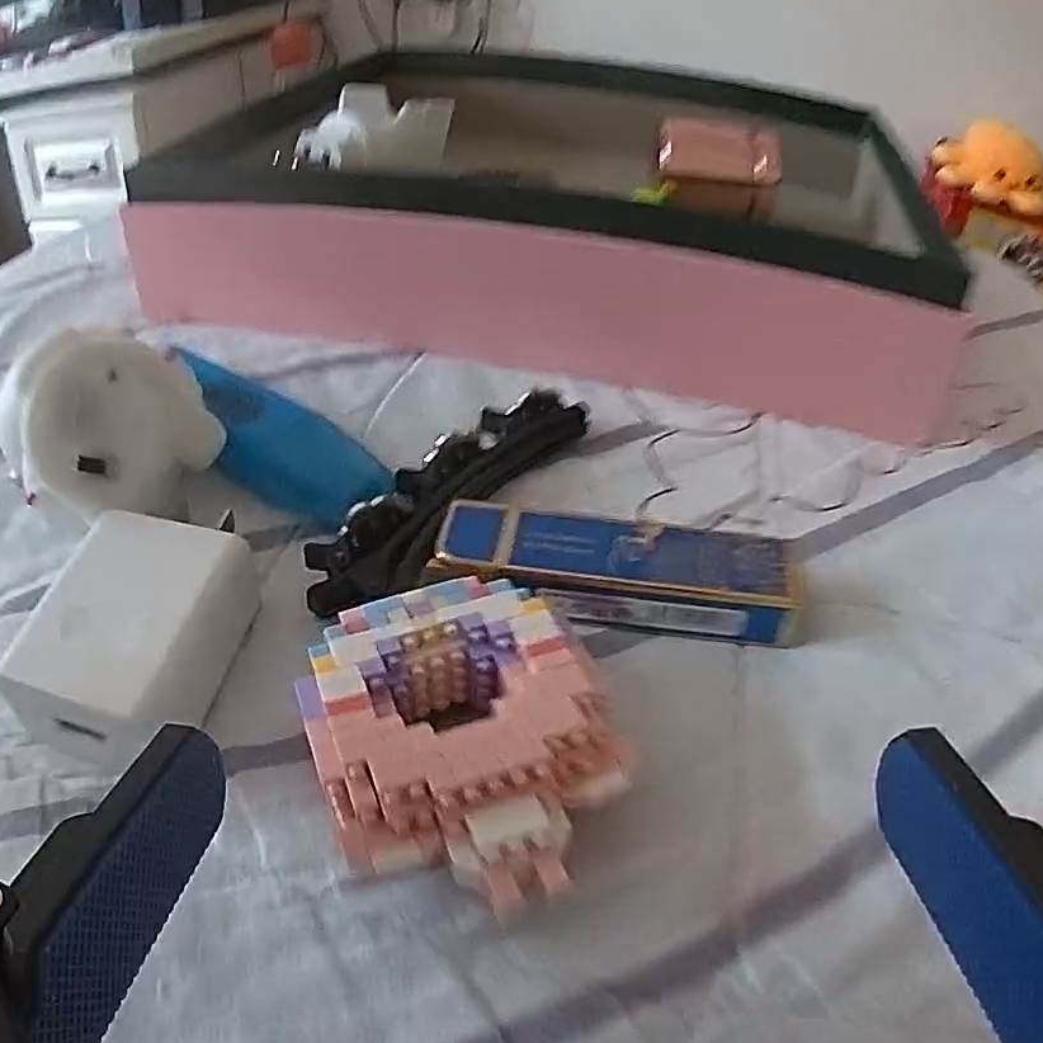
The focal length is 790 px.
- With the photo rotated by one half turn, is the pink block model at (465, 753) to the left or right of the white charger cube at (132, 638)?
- left
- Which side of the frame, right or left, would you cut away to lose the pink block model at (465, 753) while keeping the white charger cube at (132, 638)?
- right
